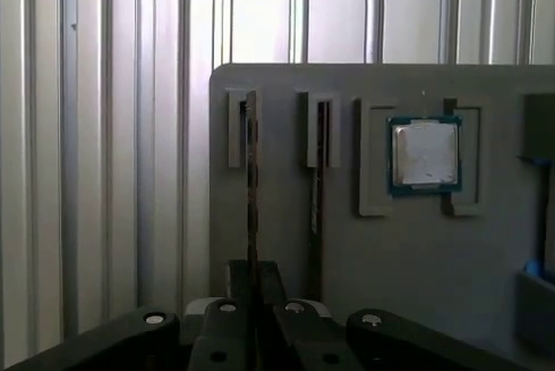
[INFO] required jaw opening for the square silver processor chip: 3.3 cm.
